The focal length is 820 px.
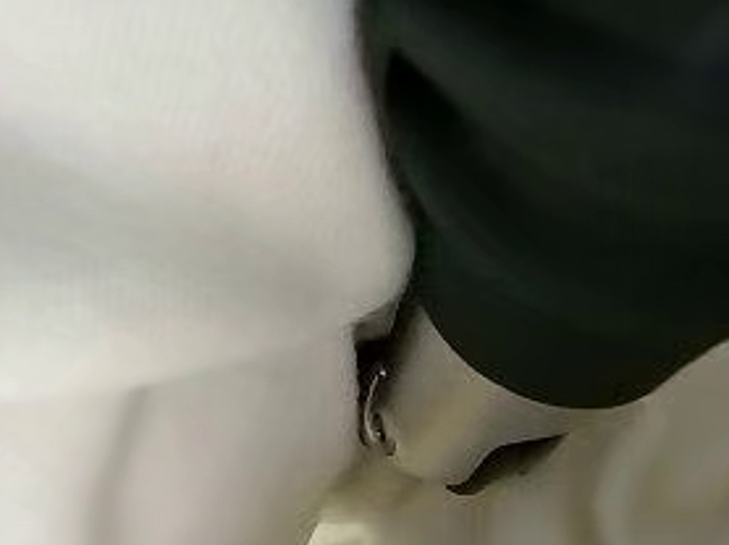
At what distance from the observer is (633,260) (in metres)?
0.065

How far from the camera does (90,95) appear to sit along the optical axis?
0.063 meters

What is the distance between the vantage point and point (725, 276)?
0.219ft

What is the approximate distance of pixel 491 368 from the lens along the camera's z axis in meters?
0.072

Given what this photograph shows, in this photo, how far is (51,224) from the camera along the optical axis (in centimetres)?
6.7

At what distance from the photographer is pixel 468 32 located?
5.7 centimetres

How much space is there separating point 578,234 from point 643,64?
1.3 cm

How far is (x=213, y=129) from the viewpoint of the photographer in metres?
0.065

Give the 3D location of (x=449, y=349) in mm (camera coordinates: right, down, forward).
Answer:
(7, 7, 74)

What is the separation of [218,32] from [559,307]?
1.32 inches

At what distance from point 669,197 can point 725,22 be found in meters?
0.013

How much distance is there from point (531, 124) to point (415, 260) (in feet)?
0.055

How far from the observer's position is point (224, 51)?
63 mm

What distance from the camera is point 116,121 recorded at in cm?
6.4

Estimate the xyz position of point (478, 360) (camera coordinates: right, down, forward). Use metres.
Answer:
(0.010, 0.008, 0.072)

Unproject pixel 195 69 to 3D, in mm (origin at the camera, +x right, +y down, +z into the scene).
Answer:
(-13, -16, 63)
